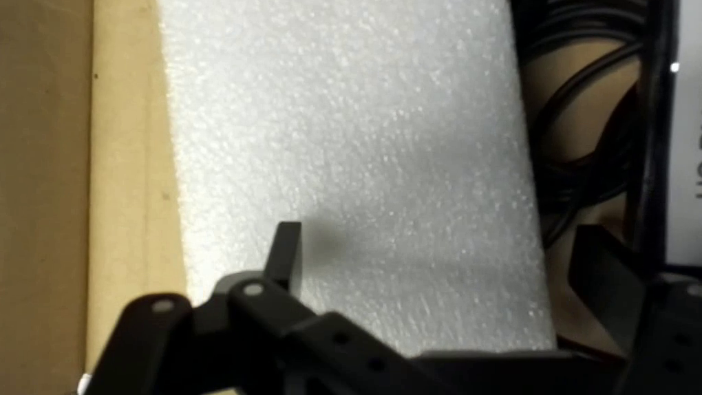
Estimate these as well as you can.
Point to the packing foam. Answer in JSON.
=> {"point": [341, 104]}
The point at <571, 104> — depth in cm? Answer in JSON.
=> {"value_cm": 18.5}
